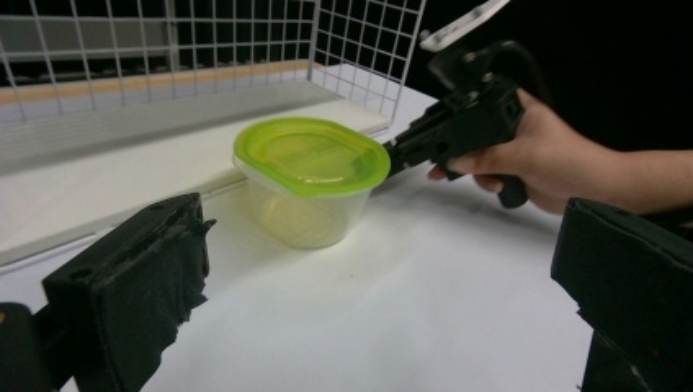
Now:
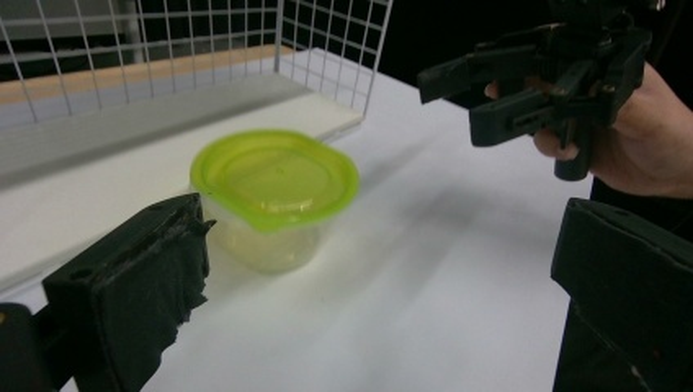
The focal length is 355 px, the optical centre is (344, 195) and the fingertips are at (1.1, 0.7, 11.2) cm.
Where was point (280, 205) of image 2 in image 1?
[315, 179]
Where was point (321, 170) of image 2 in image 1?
[352, 153]
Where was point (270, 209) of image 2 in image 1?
[306, 181]
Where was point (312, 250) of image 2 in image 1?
[343, 232]
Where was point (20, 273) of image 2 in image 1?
[74, 230]
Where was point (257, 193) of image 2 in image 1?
[294, 168]
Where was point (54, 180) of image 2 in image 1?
[108, 156]
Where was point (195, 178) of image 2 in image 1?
[238, 152]
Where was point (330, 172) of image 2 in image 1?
[362, 155]
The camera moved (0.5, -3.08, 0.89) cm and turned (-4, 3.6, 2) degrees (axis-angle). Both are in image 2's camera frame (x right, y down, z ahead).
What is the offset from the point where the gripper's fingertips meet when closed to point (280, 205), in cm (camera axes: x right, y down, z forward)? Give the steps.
In image 1: (315, 179)
Lens distortion: small
Corrected for the turn = (315, 179) rotated by (4, -3.6, -2) degrees = (291, 155)
Shift in y = 155 - 205 = -50 px
Pixels from centre = 155 - 195 = -40 px
Depth = (focal length * move down - pixels from centre * move ahead) / shift = (355 * (-3.08) - (-40) * 0.89) / (-50) = (-1093.4 - (-35.6)) / (-50) = -1057.8 / (-50) = 21.2 cm
Right of the camera = (x - centre x) * depth / focal length = (280 - 344) * 21.2 / 355 = -3.8 cm
Down from the camera = (y - centre y) * depth / focal length = (205 - 195) * 21.2 / 355 = 0.6 cm
Offset = (right, down, depth) - fingertips = (-3.8, 0.6, 21.2) - (1.1, 0.7, 11.2) = (-4.9, -0.1, 10.0) cm
Between the fingers? no
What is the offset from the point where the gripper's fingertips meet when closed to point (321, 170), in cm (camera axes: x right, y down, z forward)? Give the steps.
In image 1: (352, 153)
Lens distortion: small
Corrected for the turn = (352, 153) rotated by (4, -3.6, -2) degrees = (328, 128)
Shift in y = 128 - 170 = -42 px
Pixels from centre = 128 - 195 = -67 px
Depth = (focal length * move down - pixels from centre * move ahead) / shift = (355 * (-3.08) - (-67) * 0.89) / (-42) = (-1093.4 - (-59.63)) / (-42) = -1033.77 / (-42) = 24.6 cm
Right of the camera = (x - centre x) * depth / focal length = (321 - 344) * 24.6 / 355 = -1.6 cm
Down from the camera = (y - centre y) * depth / focal length = (170 - 195) * 24.6 / 355 = -1.7 cm
Offset = (right, down, depth) - fingertips = (-1.6, -1.7, 24.6) - (1.1, 0.7, 11.2) = (-2.7, -2.4, 13.4) cm
Between the fingers? no
